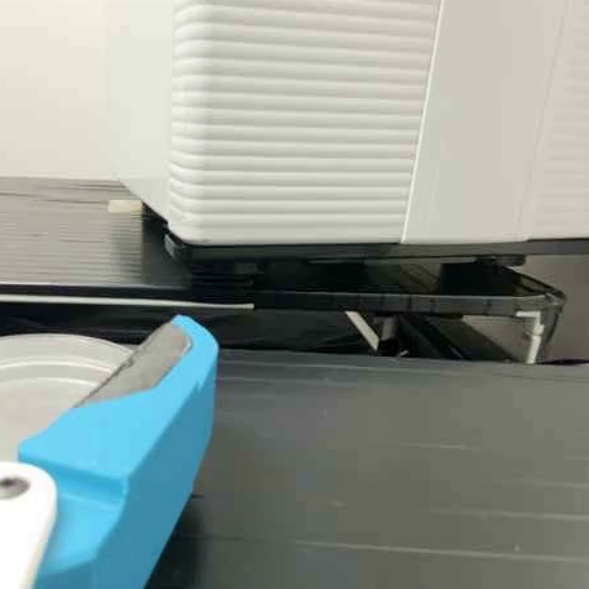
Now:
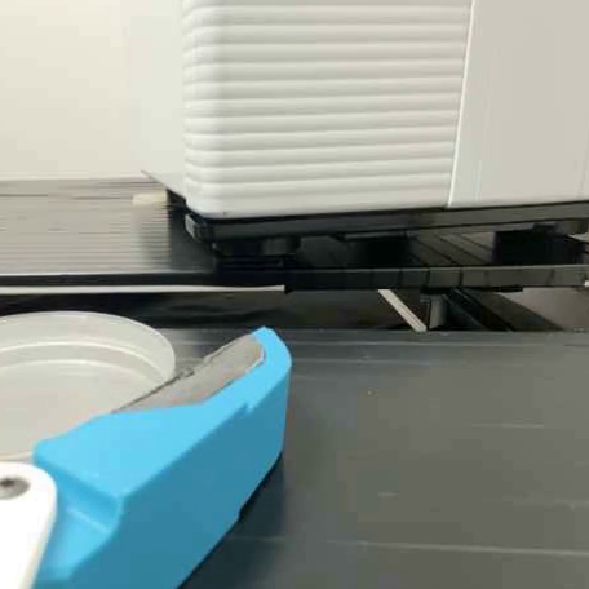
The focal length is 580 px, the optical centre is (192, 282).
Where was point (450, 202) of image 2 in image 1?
[403, 238]
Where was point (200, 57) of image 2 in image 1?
[189, 99]
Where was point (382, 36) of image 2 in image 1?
[351, 91]
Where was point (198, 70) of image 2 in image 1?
[186, 111]
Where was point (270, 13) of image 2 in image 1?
[253, 65]
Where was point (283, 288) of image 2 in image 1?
[252, 306]
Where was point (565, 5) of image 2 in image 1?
[511, 72]
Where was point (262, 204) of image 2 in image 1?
[238, 233]
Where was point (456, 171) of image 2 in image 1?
[410, 211]
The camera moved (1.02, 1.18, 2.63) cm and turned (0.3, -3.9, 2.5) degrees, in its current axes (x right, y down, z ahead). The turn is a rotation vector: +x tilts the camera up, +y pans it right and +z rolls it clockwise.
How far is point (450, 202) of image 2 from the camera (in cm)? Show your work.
Same point in image 1: (403, 238)
Lens distortion: small
With the camera's turn undone = (403, 238) rotated by (-0.3, 3.9, -2.5) degrees = (447, 230)
Disparity in y = 230 - 202 = 28 px
Pixels from centre = 230 - 282 = -52 px
Depth = (focal length * move down - pixels from centre * move ahead) / disparity = (580 * 1.18 - (-52) * 2.63) / 28 = (684.4 - (-136.76)) / 28 = 821.16 / 28 = 29.3 cm
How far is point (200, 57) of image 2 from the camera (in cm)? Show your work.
Same point in image 1: (189, 99)
Lens distortion: small
With the camera's turn undone = (189, 99) rotated by (-0.3, 3.9, -2.5) degrees = (221, 102)
Disparity in y = 102 - 57 = 45 px
Pixels from centre = 102 - 282 = -180 px
Depth = (focal length * move down - pixels from centre * move ahead) / disparity = (580 * 1.18 - (-180) * 2.63) / 45 = (684.4 - (-473.4)) / 45 = 1157.8 / 45 = 25.7 cm
